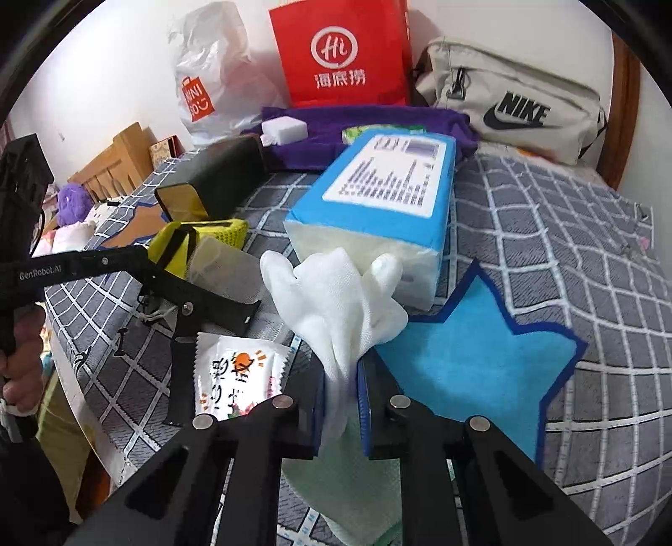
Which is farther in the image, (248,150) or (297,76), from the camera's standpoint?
(297,76)

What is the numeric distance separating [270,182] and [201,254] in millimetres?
144

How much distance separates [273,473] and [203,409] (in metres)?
0.102

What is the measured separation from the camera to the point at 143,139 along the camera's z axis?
0.648 metres

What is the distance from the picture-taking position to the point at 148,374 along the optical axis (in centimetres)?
14.6

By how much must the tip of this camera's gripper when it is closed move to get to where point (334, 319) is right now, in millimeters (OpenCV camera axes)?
(-4, -23, -26)

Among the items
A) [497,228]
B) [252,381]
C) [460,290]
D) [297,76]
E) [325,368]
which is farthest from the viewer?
[297,76]

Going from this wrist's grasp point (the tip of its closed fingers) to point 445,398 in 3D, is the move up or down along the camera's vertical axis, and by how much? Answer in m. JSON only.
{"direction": "down", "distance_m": 0.021}

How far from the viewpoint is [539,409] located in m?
0.096

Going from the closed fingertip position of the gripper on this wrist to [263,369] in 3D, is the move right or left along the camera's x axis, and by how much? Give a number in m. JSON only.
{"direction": "left", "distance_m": 0.041}

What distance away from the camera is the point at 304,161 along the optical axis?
27.3 cm

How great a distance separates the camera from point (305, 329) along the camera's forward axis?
10.8cm

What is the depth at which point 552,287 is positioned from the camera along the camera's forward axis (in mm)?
135

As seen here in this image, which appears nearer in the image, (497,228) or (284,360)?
(284,360)

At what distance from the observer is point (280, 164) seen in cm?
28.7

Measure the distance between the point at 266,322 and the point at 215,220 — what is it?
0.140 meters

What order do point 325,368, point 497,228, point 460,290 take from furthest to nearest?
point 497,228 → point 460,290 → point 325,368

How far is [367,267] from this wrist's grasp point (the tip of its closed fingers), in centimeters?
5.0

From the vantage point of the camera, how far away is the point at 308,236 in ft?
0.471

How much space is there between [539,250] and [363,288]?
0.159 m

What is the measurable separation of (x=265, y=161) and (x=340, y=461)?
313 mm

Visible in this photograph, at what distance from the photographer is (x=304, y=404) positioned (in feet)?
0.253

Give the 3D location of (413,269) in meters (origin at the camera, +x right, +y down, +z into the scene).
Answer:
(0.037, -0.009, 0.130)

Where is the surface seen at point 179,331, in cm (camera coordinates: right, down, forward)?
(-11.4, 3.2, 15.6)

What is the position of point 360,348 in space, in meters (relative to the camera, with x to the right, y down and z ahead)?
(0.008, 0.026, 0.104)

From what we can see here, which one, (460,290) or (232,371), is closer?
(232,371)

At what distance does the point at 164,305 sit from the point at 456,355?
0.728 feet
